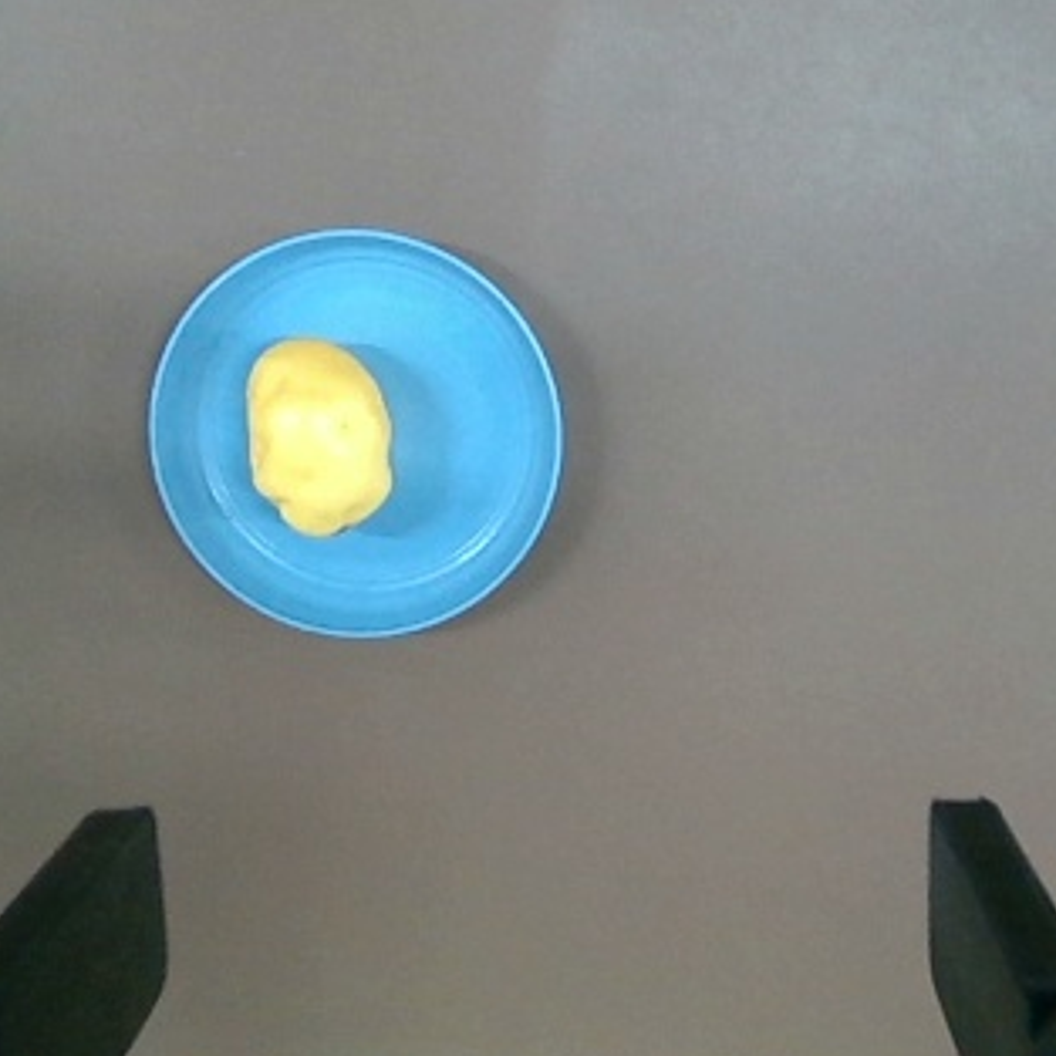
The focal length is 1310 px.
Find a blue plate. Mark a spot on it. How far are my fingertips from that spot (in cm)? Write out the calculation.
Where the fingertips would meet: pixel (546, 828), depth ≈ 16.4 cm
Blue plate: pixel (457, 362), depth ≈ 62.8 cm
Forward = object depth − fingertip depth = 62.8 − 16.4 = 46.4 cm
Right of the fingertips ≈ -7.3 cm
Down from the fingertips ≈ -5.5 cm
Total distance = √(forward² + right² + down²) = √(46.4² + (-7.3)² + (-5.5)²) = 47.3 cm
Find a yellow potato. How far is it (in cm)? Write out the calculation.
Pixel: (322, 423)
Edge pixels: (318, 342), (318, 534)
Span in the image = 534 − 342 = 192 px
Physical span ≈ 8.8 cm
Distance = focal length × physical span ÷ span in the image = 1310 × 8.8 ÷ 192 = 60.0 cm
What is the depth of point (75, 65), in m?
0.621
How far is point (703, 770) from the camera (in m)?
0.659
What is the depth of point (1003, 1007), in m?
0.118
